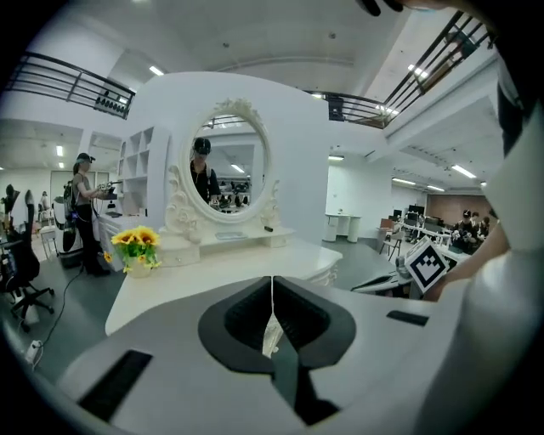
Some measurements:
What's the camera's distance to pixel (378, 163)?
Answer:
Approximately 317.6 centimeters.
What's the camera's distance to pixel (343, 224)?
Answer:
Approximately 346.0 centimeters.
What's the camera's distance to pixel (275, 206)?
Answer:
Approximately 84.8 centimeters.
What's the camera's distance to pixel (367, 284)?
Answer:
Approximately 21.5 centimeters.
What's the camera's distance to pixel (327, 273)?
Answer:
Approximately 56.2 centimeters.
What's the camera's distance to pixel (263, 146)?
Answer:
Approximately 74.6 centimeters.
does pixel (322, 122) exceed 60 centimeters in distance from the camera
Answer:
Yes.
